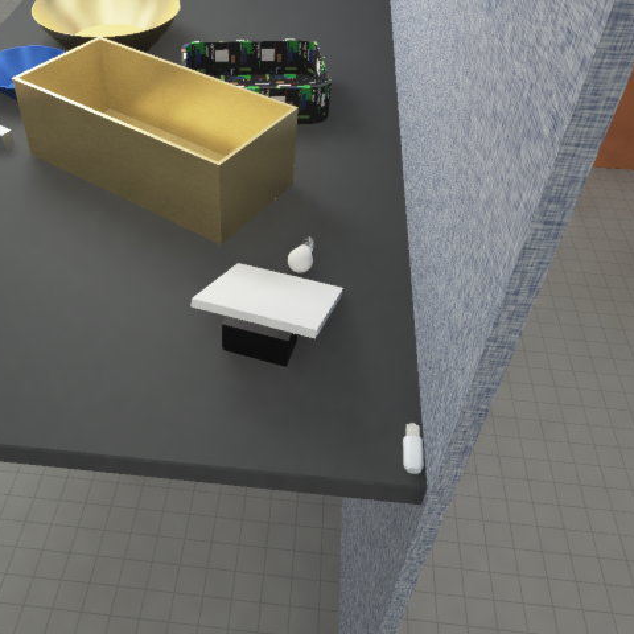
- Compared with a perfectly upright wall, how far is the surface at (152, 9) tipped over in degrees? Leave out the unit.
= 41
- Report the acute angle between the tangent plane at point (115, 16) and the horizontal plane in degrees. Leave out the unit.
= 46
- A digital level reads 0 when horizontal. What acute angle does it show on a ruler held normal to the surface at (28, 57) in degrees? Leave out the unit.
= 40
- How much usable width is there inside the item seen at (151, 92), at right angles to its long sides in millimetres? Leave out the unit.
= 153
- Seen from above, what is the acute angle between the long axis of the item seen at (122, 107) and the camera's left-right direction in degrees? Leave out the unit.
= 32
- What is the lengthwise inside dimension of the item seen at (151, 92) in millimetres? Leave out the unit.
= 335
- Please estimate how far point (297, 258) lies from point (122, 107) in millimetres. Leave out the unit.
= 443
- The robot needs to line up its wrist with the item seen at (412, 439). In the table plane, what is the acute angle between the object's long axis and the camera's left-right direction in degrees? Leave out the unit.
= 86
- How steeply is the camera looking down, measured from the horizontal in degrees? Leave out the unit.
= 45
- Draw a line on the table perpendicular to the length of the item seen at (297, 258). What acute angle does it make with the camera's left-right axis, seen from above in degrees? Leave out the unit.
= 13
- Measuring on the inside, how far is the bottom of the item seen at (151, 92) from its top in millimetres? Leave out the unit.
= 110
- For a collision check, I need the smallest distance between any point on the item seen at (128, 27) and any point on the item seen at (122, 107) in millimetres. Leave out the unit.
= 111
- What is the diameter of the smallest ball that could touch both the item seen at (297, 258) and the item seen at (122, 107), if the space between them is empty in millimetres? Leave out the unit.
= 87
